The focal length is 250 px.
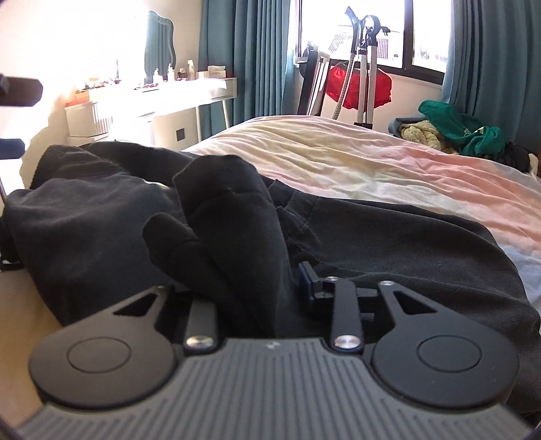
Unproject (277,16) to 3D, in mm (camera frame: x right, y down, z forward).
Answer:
(16, -1395, 1419)

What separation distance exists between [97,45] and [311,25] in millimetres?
1576

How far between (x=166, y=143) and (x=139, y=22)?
969 mm

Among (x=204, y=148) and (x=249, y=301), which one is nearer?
(x=249, y=301)

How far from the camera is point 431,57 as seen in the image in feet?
4.25

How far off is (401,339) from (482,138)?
1.48 m

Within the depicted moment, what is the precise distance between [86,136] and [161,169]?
3.316 ft

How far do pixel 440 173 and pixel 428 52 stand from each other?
1.51m

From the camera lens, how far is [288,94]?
5.644 ft

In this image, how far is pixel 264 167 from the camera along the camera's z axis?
45.0cm

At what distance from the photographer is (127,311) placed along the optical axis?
6.8cm

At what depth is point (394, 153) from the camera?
1.699ft

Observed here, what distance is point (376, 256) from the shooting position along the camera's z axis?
19.6 centimetres

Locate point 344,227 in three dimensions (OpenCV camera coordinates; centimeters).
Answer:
(6.4, 1.5, 22.5)

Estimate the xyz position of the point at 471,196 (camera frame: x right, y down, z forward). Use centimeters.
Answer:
(38.7, -2.8, 38.7)

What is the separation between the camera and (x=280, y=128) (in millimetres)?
607

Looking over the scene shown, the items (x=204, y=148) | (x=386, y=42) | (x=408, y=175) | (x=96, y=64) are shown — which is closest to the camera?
(x=408, y=175)

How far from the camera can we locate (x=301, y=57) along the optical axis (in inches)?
65.09

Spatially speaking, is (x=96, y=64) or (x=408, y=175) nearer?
(x=408, y=175)

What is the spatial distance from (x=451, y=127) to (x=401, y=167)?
1.11 metres

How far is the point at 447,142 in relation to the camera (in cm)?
118.5

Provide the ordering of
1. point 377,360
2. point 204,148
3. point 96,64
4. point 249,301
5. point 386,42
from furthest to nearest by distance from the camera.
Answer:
point 386,42 → point 96,64 → point 204,148 → point 249,301 → point 377,360

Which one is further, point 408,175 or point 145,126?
point 145,126
